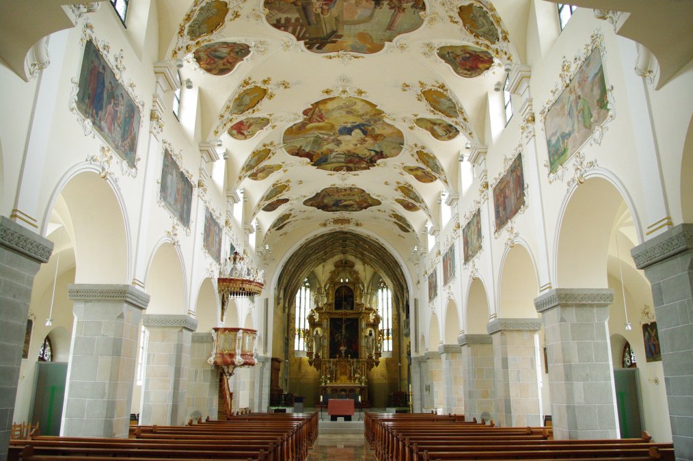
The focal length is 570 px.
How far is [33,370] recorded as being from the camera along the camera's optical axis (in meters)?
18.8

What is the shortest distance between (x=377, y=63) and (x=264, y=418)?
35.9ft

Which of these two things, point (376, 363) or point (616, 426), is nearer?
point (616, 426)

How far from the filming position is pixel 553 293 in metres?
10.4

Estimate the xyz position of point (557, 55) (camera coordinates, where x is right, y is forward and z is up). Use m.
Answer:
(3.86, 10.49, 3.21)

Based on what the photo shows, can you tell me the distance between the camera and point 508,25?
1173 centimetres

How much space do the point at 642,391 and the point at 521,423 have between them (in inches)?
279

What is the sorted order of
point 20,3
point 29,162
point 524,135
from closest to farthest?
point 20,3 < point 29,162 < point 524,135

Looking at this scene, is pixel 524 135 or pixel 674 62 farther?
pixel 524 135

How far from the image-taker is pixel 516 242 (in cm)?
1276

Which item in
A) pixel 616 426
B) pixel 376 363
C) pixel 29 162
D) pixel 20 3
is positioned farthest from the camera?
pixel 376 363

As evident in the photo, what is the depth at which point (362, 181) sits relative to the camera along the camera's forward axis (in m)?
24.4

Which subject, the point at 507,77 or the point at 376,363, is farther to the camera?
the point at 376,363

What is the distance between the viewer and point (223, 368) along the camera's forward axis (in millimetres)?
17192

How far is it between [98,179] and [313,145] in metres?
11.9

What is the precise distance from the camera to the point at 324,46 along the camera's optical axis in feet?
47.7

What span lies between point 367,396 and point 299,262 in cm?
999

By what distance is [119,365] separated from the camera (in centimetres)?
997

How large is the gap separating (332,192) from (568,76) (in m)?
16.5

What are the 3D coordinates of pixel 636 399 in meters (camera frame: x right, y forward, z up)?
(9.33, 18.44, -5.42)

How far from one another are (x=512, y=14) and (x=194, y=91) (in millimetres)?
7967

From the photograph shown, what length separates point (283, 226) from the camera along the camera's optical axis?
94.6 ft

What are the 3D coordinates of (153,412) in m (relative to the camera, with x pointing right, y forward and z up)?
(-4.47, 13.28, -4.20)
